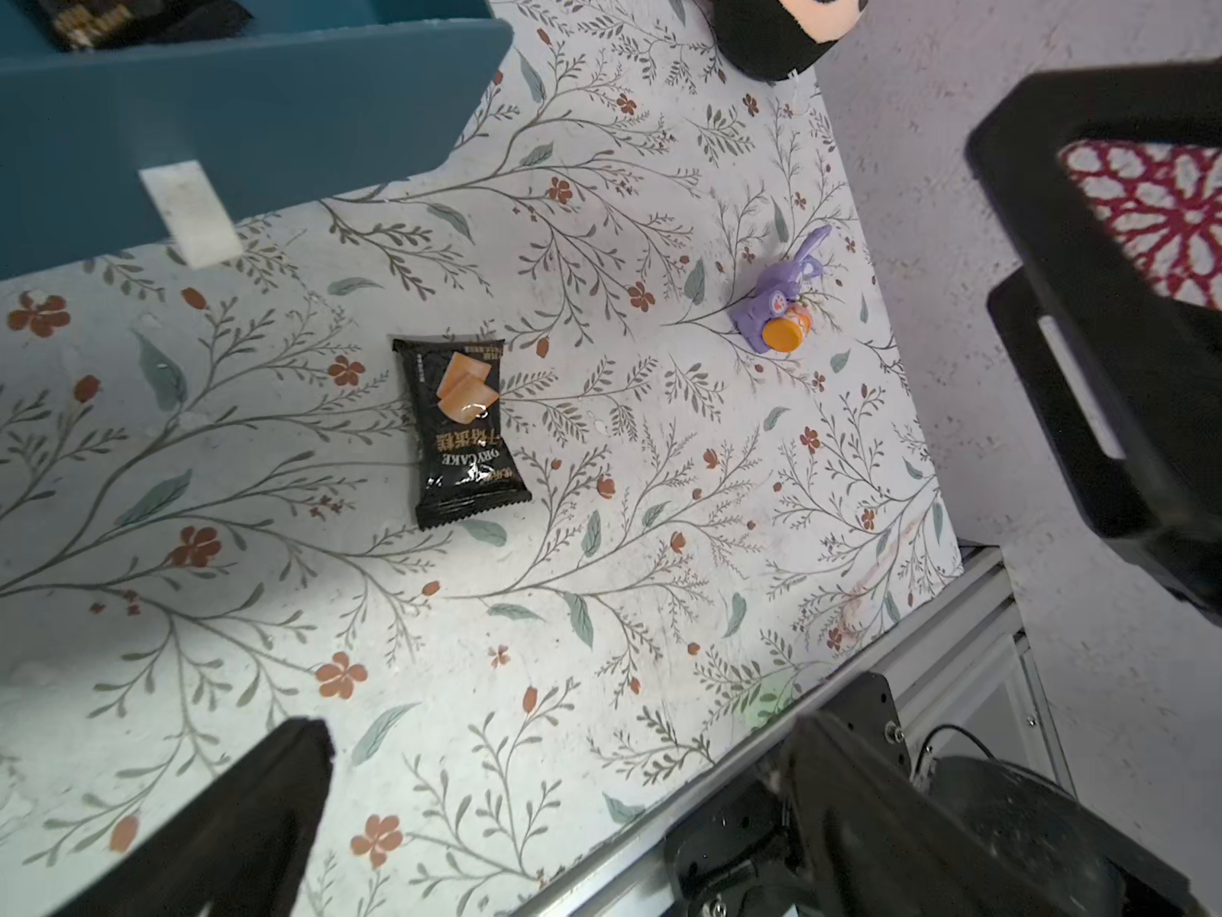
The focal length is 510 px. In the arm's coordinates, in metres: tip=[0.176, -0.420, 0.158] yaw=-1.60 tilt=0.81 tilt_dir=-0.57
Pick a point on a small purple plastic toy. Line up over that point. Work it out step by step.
Small purple plastic toy: pixel (773, 319)
Where the gripper would land: (409, 640)
Offset right in the picture ≈ 0.218 m
Offset up in the picture ≈ 0.179 m
Picture right, in the arm's axes = (cos(yaw), sin(yaw)) = (cos(-1.60), sin(-1.60)) = (-0.029, -1.000)
Picture up, in the arm's axes = (-sin(yaw), cos(yaw)) = (1.000, -0.029)
Move = offset right * picture right + offset up * picture up = 0.218 * (-0.029, -1.000) + 0.179 * (1.000, -0.029) = (0.173, -0.223) m
Target = tip + move = (0.176, -0.420) + (0.173, -0.223) = (0.349, -0.643) m
Length of the move = sqrt(0.173^2 + (-0.223)^2) = 0.282 m
Lined up before the move (within 0.02 m)? 0.282 >= 0.02, so no
